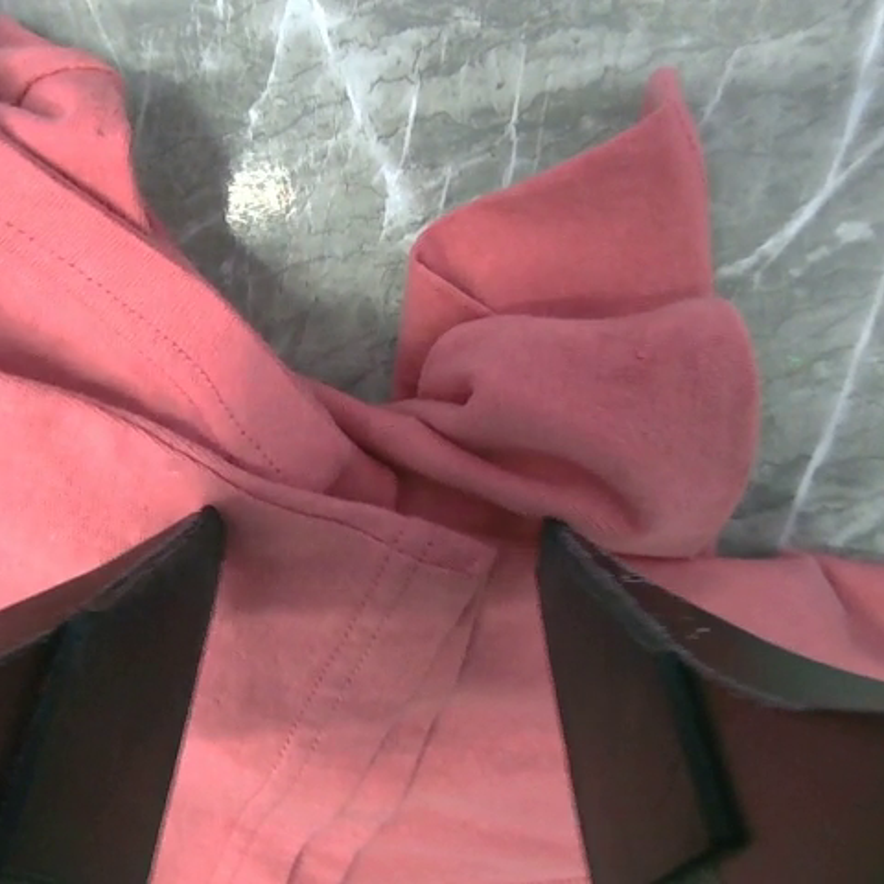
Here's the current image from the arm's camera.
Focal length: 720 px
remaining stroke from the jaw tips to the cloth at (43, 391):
0.6 inches.
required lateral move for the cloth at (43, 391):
Left.
